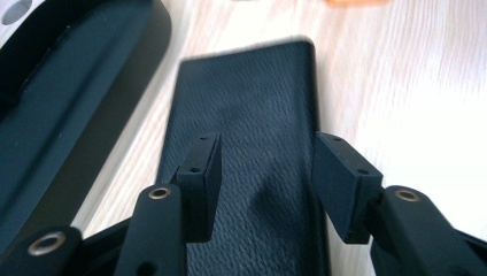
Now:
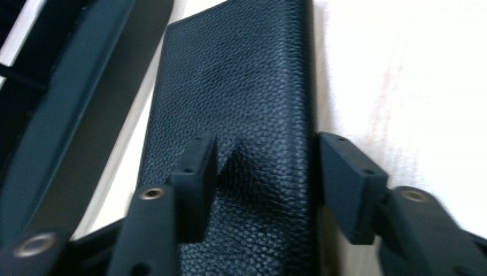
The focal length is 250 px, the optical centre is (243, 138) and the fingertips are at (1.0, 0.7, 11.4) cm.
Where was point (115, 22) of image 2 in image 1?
[106, 44]
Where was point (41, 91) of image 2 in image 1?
[10, 104]
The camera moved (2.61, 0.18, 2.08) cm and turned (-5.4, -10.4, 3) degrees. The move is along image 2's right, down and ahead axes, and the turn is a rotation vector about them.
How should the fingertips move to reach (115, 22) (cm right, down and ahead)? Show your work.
In image 1: (106, 44)
Lens distortion: small
Without the rotation = (106, 44) rotated by (5.4, 10.4, -3) degrees = (151, 31)
Parallax in x = 151 - 115 = 36 px
Pixels from centre = 151 - 243 = -92 px
Depth = (focal length * move right - pixels from centre * move ahead) / parallax = (250 * 2.61 - (-92) * 2.08) / 36 = (652.5 - (-191.36)) / 36 = 843.86 / 36 = 23.4 cm
Right of the camera = (x - centre x) * depth / focal length = (115 - 243) * 23.4 / 250 = -12.0 cm
Down from the camera = (y - centre y) * depth / focal length = (22 - 138) * 23.4 / 250 = -10.9 cm
From the fingertips = (right, down, depth) - fingertips = (-12.0, -10.9, 23.4) - (1.0, 0.7, 11.4) = (-13.0, -11.6, 12.0) cm
Between the fingers? no
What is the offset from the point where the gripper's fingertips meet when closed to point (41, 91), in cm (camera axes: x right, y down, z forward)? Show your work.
In image 1: (10, 104)
Lens distortion: small
Without the rotation = (10, 104) rotated by (5.4, 10.4, -3) degrees = (79, 96)
Parallax in x = 79 - 41 = 38 px
Pixels from centre = 79 - 243 = -164 px
Depth = (focal length * move right - pixels from centre * move ahead) / parallax = (250 * 2.61 - (-164) * 2.08) / 38 = (652.5 - (-341.12)) / 38 = 993.62 / 38 = 26.1 cm
Right of the camera ~ -21.3 cm
Down from the camera ~ -4.9 cm
From the fingertips = (right, down, depth) - fingertips = (-21.3, -4.9, 26.1) - (1.0, 0.7, 11.4) = (-22.3, -5.6, 14.7) cm
Between the fingers? no
